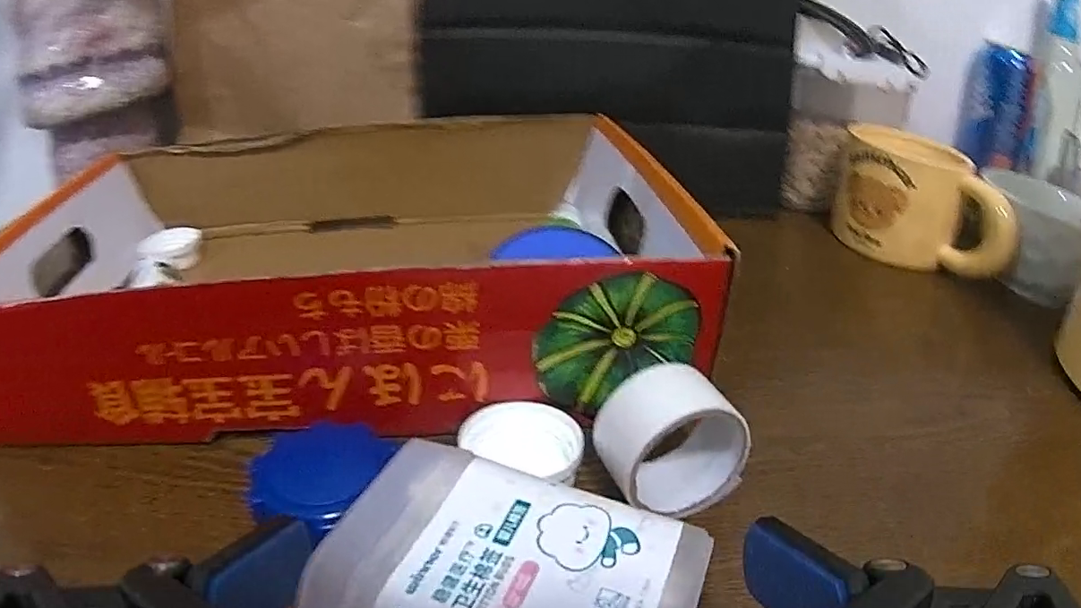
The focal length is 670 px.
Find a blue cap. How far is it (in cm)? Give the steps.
Pixel: (554, 241)
Edge pixels: (501, 243), (607, 242)
Apparent size = √((607 − 501)² + (243 − 242)²) = 106 px
Actual size ≈ 4.7 cm
Depth = focal length × actual size / apparent size = 670 × 4.7 / 106 = 29.7 cm
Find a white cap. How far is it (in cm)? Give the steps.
Pixel: (535, 439)
Edge pixels: (471, 415), (582, 455)
Apparent size = √((582 − 471)² + (455 − 415)²) = 118 px
Actual size ≈ 4.1 cm
Depth = focal length × actual size / apparent size = 670 × 4.1 / 118 = 23.3 cm
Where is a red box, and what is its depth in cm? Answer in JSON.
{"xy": [346, 289], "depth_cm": 20.8}
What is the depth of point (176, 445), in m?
0.240
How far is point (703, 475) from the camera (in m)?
0.218
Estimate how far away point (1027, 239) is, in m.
0.346
